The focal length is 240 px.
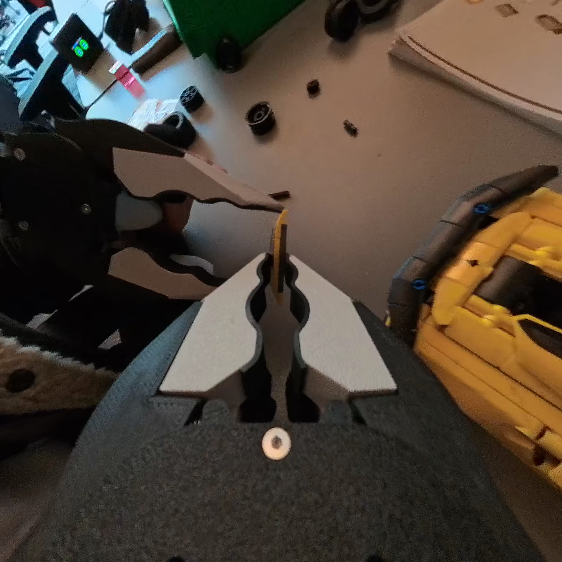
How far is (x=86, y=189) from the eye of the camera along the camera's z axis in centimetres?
13.8

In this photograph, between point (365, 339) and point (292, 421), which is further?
point (292, 421)

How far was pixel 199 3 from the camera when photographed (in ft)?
0.88

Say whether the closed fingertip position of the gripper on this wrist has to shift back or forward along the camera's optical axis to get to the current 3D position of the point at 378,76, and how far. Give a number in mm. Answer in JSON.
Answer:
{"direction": "forward", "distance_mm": 80}

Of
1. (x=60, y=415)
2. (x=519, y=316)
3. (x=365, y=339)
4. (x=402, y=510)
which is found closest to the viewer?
(x=402, y=510)

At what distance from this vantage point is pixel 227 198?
0.461 ft

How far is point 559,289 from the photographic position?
105mm

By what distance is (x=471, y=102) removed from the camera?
0.19 m

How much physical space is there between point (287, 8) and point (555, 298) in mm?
432

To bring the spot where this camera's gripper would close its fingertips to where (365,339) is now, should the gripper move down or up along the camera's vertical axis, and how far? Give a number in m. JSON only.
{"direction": "down", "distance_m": 0.035}

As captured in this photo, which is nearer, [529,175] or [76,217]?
[529,175]

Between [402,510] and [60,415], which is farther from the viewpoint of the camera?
[60,415]

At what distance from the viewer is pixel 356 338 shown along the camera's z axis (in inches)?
3.11

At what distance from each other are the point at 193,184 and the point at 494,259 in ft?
0.54

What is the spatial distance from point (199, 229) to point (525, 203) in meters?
0.26

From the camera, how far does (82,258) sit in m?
0.15

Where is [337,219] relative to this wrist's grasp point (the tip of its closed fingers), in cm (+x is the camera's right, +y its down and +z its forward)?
(5.0, -3.9, 5.2)

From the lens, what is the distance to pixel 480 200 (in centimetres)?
11.8

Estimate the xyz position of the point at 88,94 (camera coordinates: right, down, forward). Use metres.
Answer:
(-0.385, -0.374, 0.473)

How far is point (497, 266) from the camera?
4.49 inches

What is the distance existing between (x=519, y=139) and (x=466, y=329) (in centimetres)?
16.5

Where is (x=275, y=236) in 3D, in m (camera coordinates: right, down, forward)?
(-0.003, -0.026, 0.137)

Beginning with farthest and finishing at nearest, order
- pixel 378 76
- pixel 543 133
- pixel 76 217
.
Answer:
1. pixel 378 76
2. pixel 543 133
3. pixel 76 217

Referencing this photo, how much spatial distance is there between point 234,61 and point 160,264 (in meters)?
0.32

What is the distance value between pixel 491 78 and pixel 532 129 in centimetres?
5.6

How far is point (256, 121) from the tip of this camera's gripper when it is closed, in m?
0.19

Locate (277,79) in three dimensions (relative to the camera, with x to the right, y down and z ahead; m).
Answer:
(-0.005, -0.244, 0.285)
